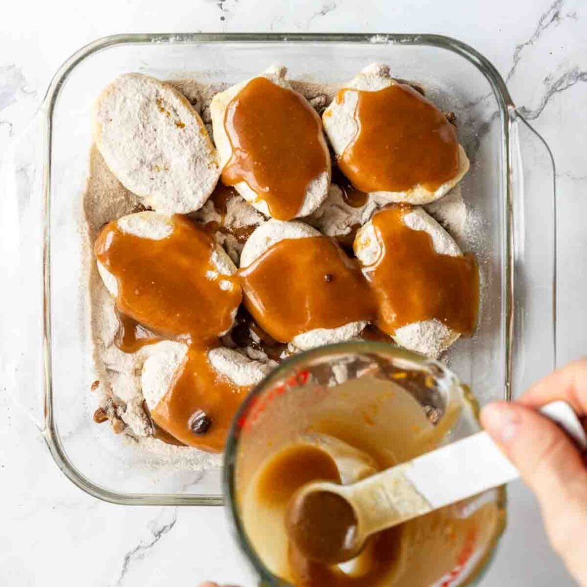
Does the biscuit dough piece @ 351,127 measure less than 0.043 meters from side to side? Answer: No
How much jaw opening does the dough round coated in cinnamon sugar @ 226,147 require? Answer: Approximately 0.051 meters
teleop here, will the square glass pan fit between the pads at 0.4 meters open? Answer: Yes
